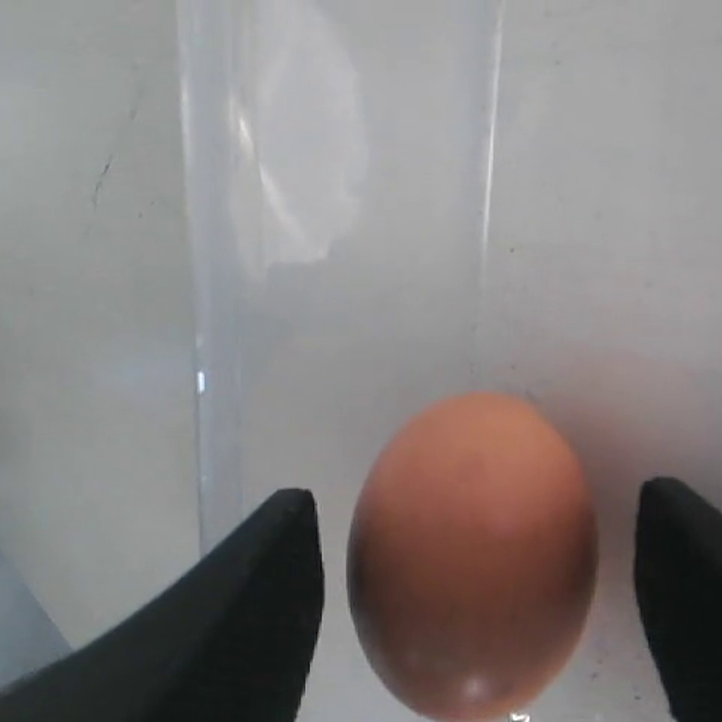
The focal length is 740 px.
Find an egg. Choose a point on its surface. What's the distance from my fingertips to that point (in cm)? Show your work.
Where the fingertips would meet: pixel (476, 539), depth ≈ 12.0 cm
Egg: pixel (471, 567), depth ≈ 10.7 cm
Ahead = object depth - fingertip depth = 10.7 - 12.0 = -1.3 cm
Right of the fingertips ≈ -0.1 cm
Down from the fingertips ≈ 0.0 cm
Distance = √(ahead² + right² + down²) = √((-1.3)² + (-0.1)² + 0.0²) = 1.3 cm
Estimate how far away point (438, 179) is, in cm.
15.8
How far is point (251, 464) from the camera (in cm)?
23.6
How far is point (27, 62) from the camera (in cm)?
30.8
